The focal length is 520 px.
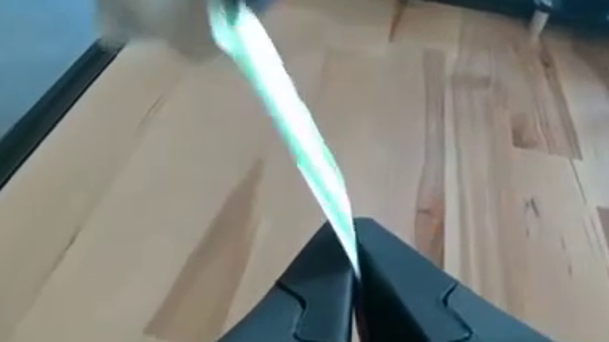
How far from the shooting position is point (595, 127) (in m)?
0.35

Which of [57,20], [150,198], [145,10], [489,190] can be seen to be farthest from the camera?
[57,20]

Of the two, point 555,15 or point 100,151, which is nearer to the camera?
point 100,151

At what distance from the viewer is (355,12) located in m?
0.43

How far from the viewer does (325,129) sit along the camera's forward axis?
0.32 meters

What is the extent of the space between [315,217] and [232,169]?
0.06 meters

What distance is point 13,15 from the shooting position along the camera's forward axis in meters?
1.88

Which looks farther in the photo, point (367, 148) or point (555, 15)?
point (555, 15)

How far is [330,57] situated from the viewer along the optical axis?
37.9cm

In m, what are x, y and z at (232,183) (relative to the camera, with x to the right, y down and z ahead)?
(-0.039, 0.007, 0.283)

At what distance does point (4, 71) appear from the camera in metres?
1.64

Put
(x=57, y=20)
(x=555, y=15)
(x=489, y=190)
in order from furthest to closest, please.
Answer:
(x=57, y=20) → (x=555, y=15) → (x=489, y=190)

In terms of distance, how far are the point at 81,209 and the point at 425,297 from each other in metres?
0.23

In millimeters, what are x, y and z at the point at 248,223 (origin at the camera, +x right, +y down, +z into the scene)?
(-28, 27, 264)

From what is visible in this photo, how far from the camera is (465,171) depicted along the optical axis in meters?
0.31

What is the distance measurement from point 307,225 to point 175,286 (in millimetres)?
71

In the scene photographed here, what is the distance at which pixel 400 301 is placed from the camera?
0.07 m

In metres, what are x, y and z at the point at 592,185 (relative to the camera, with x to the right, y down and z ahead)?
(0.171, 0.009, 0.307)

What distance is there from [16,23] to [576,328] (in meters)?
2.07

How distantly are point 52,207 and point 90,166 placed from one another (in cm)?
3.2

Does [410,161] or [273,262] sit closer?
[273,262]

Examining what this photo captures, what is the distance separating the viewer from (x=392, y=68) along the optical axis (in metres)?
0.38

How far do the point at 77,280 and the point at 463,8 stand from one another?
37.8cm
